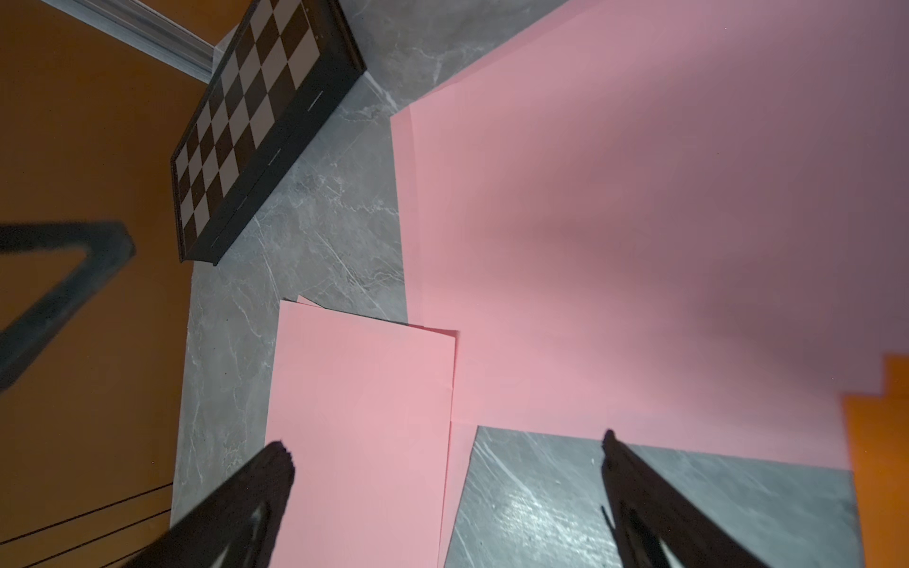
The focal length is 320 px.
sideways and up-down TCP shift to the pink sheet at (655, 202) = 9.9 cm to the right, then 5.0 cm up.
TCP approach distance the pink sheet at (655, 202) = 8.9 cm.
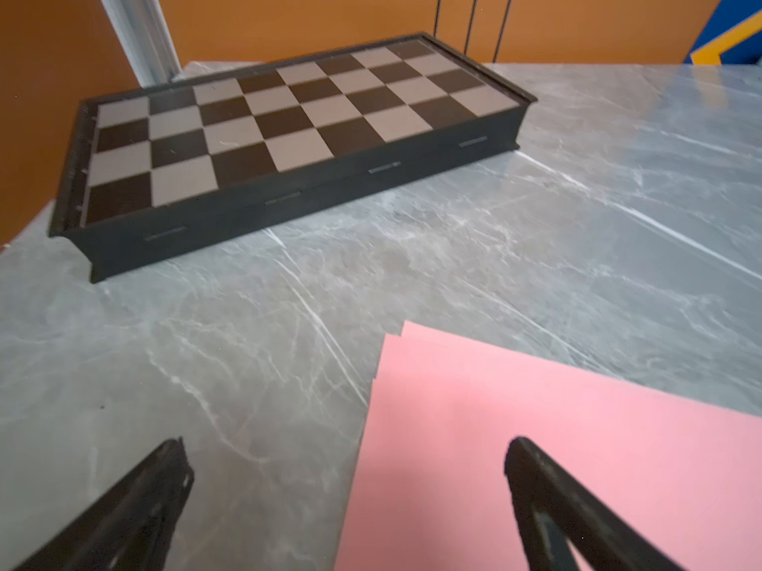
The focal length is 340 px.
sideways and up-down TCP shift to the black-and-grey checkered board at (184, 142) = 10.9 cm to the left, then 5.7 cm up.
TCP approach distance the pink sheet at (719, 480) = 1.7 cm.
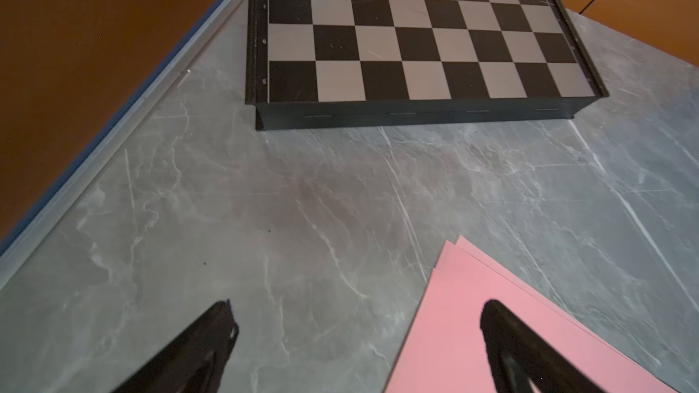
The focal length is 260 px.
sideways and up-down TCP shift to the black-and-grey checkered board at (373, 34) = 1.2 cm to the right, then 8.2 cm up.
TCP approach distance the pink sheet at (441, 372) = 3.5 cm.
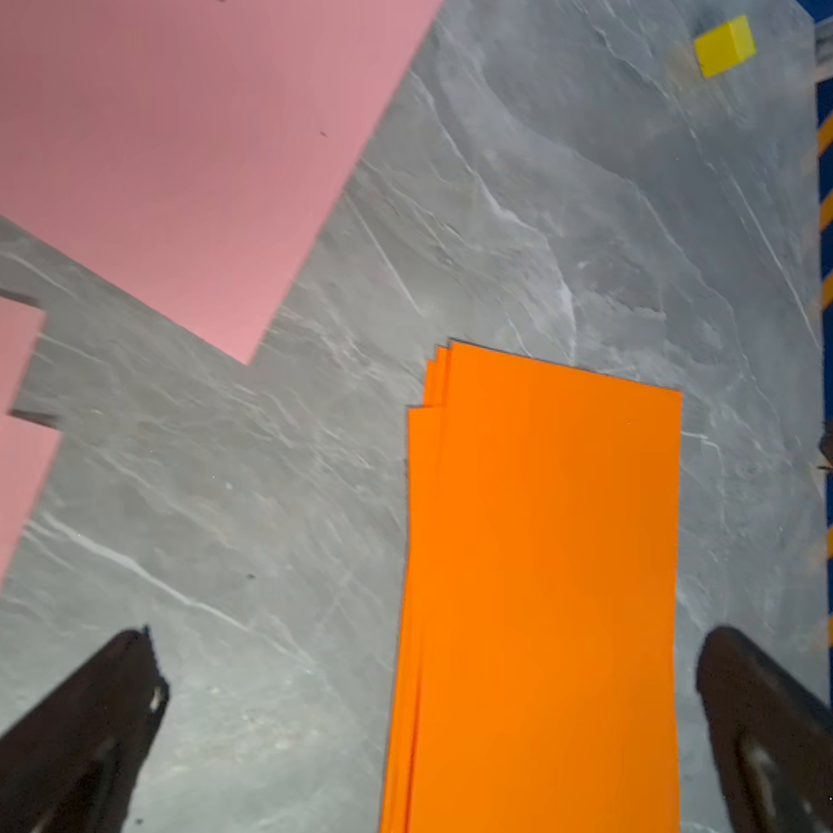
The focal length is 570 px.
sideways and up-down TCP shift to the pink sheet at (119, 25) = 11.3 cm to the left, then 8.9 cm up.
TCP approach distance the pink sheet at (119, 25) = 17.0 cm.
